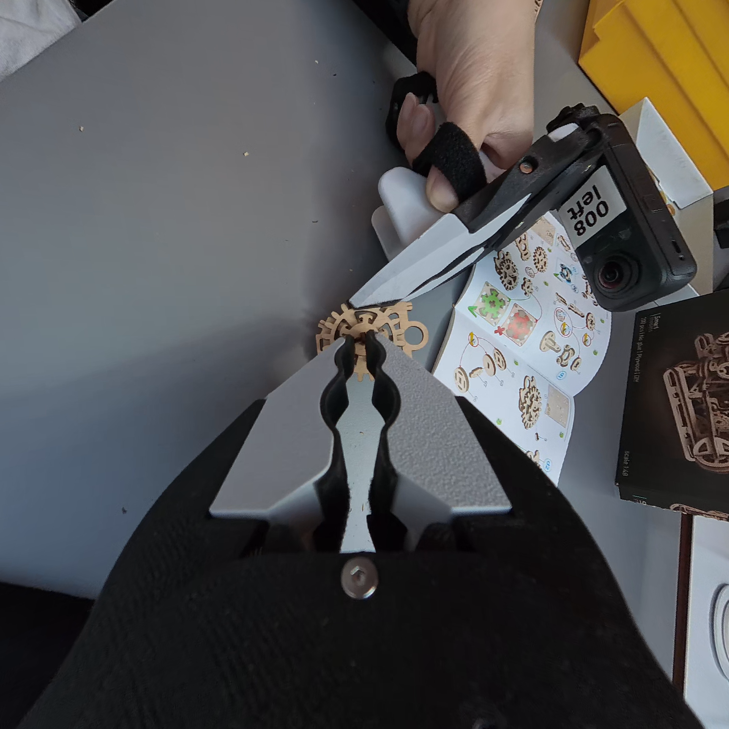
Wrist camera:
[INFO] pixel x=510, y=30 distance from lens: 15 centimeters
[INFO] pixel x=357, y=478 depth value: 17 centimeters
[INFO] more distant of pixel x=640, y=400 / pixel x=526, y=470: pixel x=640, y=400
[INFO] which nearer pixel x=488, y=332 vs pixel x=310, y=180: pixel x=310, y=180
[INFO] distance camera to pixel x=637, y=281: 17 centimeters
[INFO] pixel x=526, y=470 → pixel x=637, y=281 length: 17 centimeters
